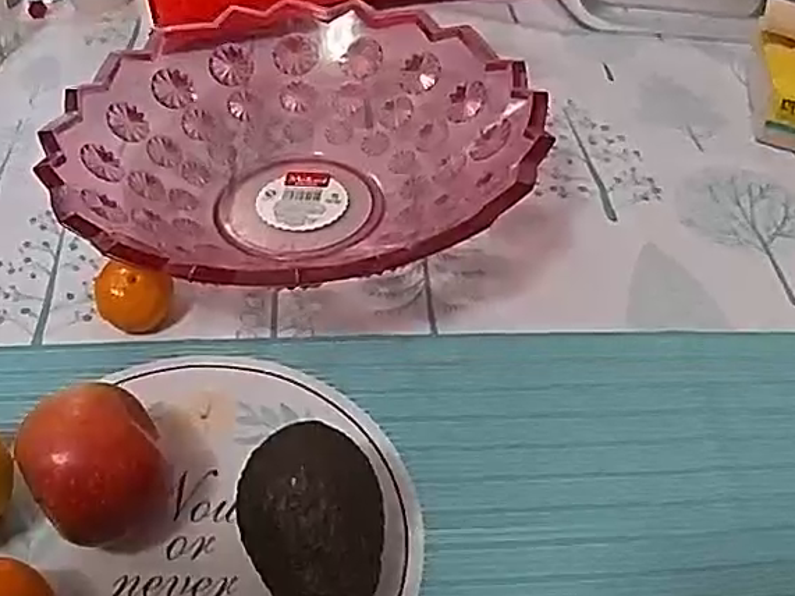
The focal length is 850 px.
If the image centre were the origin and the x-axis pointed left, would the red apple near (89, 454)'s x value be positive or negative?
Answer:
Positive.
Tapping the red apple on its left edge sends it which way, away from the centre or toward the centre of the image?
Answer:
Toward the centre.
